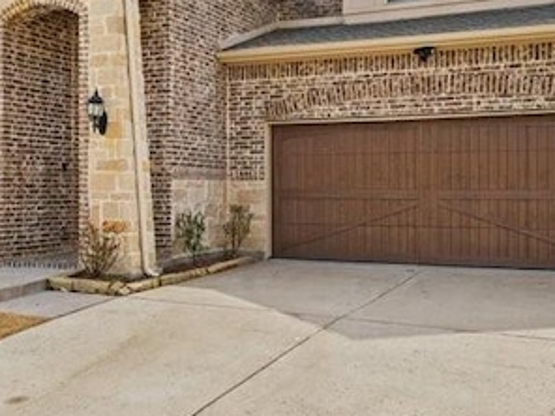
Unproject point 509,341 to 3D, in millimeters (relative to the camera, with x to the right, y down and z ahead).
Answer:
(2198, 1262, 7270)

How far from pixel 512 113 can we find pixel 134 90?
5.79m

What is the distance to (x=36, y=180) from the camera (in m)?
11.8

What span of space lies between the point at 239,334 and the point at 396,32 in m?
6.57

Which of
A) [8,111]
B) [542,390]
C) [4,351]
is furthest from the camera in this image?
[8,111]

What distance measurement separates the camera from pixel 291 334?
295 inches

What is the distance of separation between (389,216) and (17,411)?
7.78 m

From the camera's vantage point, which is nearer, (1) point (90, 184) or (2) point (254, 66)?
(1) point (90, 184)

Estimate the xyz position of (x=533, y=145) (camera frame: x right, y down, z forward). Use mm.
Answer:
(3897, -986, 11358)

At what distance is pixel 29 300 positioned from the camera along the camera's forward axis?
9106mm

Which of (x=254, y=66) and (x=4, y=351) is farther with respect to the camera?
(x=254, y=66)

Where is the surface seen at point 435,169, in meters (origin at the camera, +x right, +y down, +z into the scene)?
(2.54, -0.64, 11.90)

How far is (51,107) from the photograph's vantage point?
12.2m

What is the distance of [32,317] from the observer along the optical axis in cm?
821

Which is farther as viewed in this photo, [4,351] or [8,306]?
[8,306]

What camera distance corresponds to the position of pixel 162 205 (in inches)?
440

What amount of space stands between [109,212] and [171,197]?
1.31m

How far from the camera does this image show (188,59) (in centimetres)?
1157

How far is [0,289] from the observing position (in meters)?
9.11

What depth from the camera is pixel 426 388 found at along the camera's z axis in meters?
5.95

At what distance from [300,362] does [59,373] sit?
2134mm

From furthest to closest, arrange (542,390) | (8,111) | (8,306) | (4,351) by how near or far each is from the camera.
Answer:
1. (8,111)
2. (8,306)
3. (4,351)
4. (542,390)

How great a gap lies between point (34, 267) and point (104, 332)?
12.6 feet
